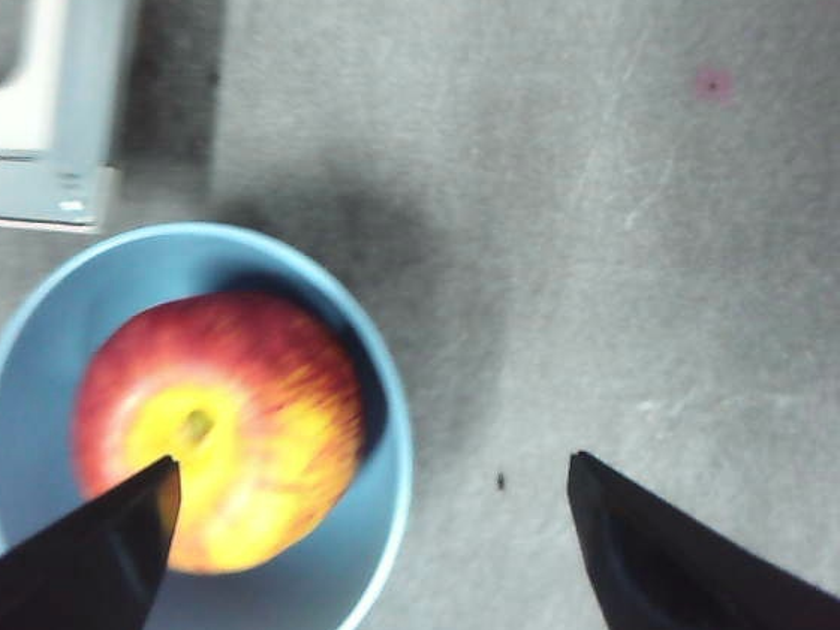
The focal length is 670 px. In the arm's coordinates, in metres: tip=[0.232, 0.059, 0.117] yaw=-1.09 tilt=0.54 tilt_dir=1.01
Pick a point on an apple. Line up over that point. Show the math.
Apple: pixel (217, 428)
Where the gripper would land: (459, 433)
Error right in the picture ≈ -0.046 m
Error up in the picture ≈ 0.005 m
Picture right, in the arm's axes = (cos(yaw), sin(yaw)) = (cos(-1.09), sin(-1.09)) = (0.462, -0.887)
Picture up, in the arm's axes = (-sin(yaw), cos(yaw)) = (0.887, 0.462)
Move = error right × picture right + error up × picture up = -0.046 × (0.462, -0.887) + 0.005 × (0.887, 0.462) = (-0.017, 0.043) m
Target = tip + move = (0.232, 0.059) + (-0.017, 0.043) = (0.215, 0.102) m
Length of the move = √((-0.017)² + 0.043²) = 0.046 m
Already lined up (within 0.02 m)? 0.046 ≥ 0.02, so no
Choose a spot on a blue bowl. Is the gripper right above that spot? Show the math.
Blue bowl: pixel (26, 407)
Where the gripper would land: (459, 433)
Error right in the picture ≈ -0.113 m
Error up in the picture ≈ 0.007 m
Picture right, in the arm's axes = (cos(yaw), sin(yaw)) = (cos(-1.09), sin(-1.09)) = (0.462, -0.887)
Picture up, in the arm's axes = (-sin(yaw), cos(yaw)) = (0.887, 0.462)
Move = error right × picture right + error up × picture up = -0.113 × (0.462, -0.887) + 0.007 × (0.887, 0.462) = (-0.046, 0.103) m
Target = tip + move = (0.232, 0.059) + (-0.046, 0.103) = (0.186, 0.162) m
Length of the move = √((-0.046)² + 0.103²) = 0.113 m
Lined up (within 0.02 m)? 0.113 ≥ 0.02, so no
